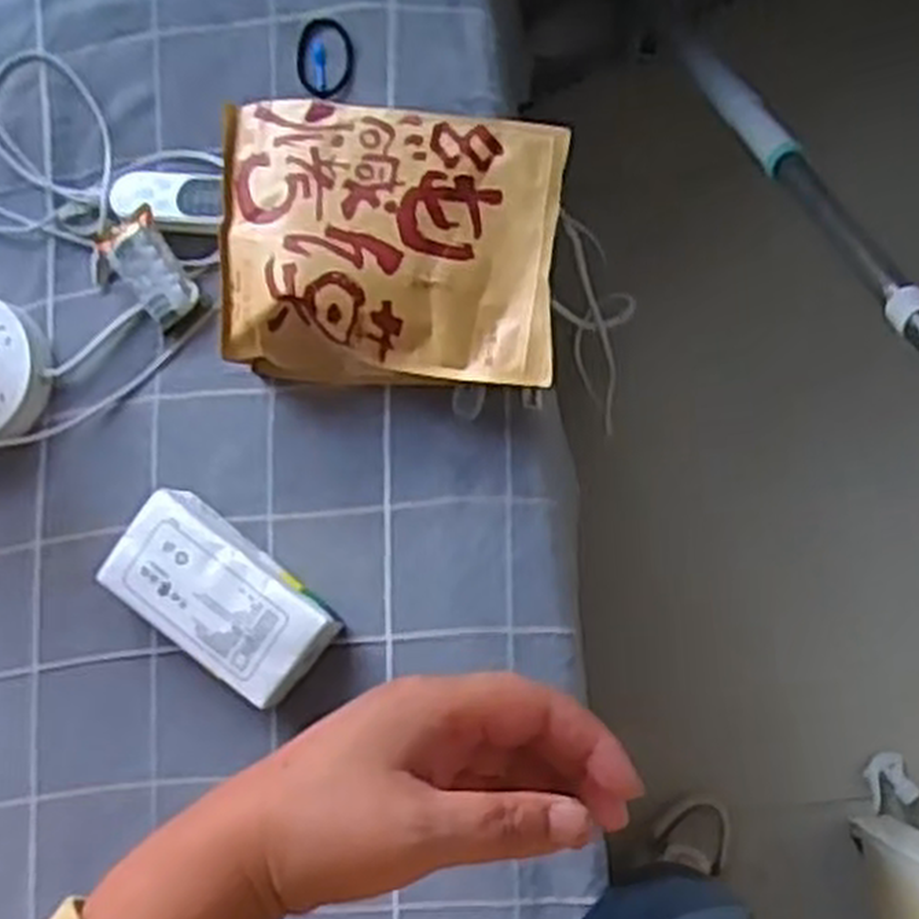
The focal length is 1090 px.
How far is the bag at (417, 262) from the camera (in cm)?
85.7
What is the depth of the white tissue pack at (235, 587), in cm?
87.9
